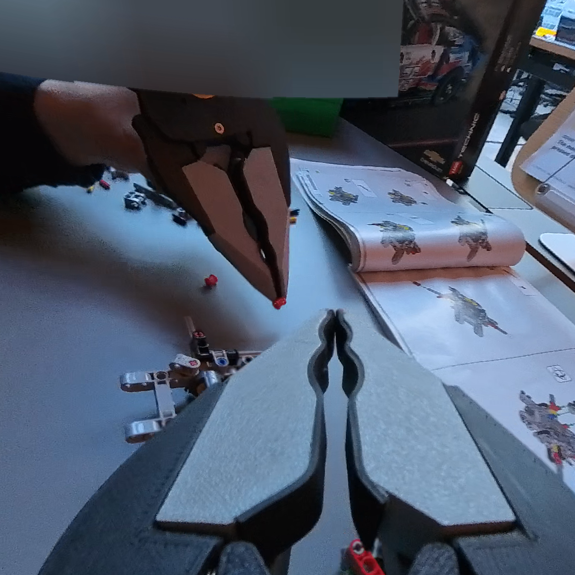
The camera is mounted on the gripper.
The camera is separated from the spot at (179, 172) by 252 mm.
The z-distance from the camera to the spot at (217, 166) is 280 mm.
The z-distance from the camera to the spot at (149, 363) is 249 mm.
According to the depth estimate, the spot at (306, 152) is 596 mm from the camera.
